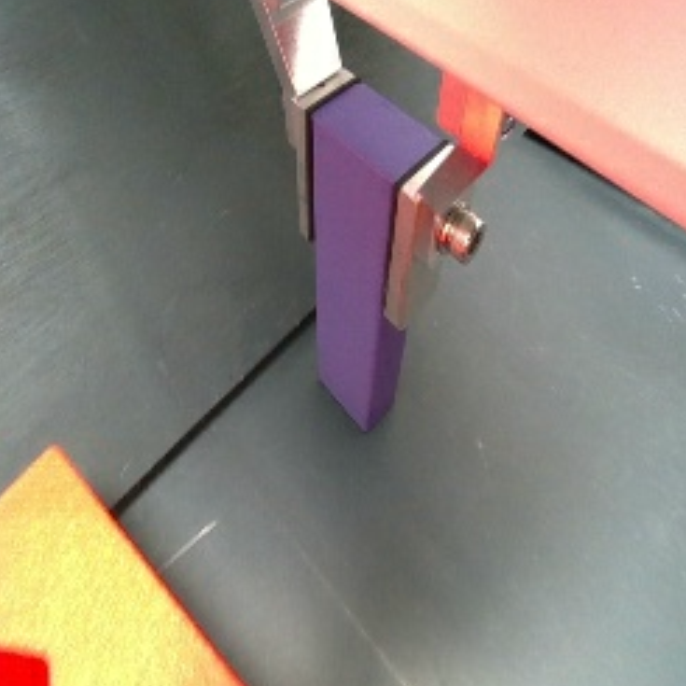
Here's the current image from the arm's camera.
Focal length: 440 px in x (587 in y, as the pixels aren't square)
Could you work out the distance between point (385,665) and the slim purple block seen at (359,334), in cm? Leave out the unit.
8.6

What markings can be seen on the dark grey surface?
The dark grey surface bears thin, pale scratches and scuff marks.

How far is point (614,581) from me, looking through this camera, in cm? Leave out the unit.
16.3

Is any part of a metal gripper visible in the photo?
Yes, metal gripper jaws are visible.

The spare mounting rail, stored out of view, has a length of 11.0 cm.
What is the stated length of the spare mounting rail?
The stated length of the spare mounting rail is 11.0 cm.

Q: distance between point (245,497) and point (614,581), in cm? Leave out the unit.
14.3

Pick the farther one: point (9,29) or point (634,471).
point (634,471)

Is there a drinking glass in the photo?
No, there is not.

